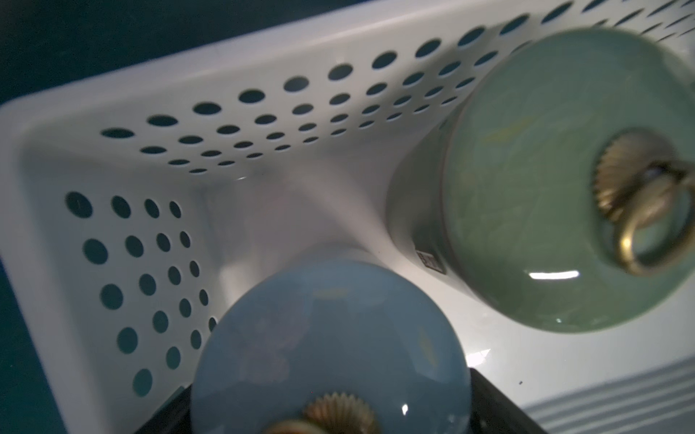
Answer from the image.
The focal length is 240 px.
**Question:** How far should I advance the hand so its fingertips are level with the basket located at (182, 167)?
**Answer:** 47 millimetres from the fingertips.

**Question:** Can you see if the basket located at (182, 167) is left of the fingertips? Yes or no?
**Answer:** yes

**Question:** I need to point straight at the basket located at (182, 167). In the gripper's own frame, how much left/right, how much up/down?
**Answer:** You'd move 72 millimetres to the left and 64 millimetres up.

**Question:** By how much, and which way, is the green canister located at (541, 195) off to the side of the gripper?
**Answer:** Something like 48 millimetres to the right.

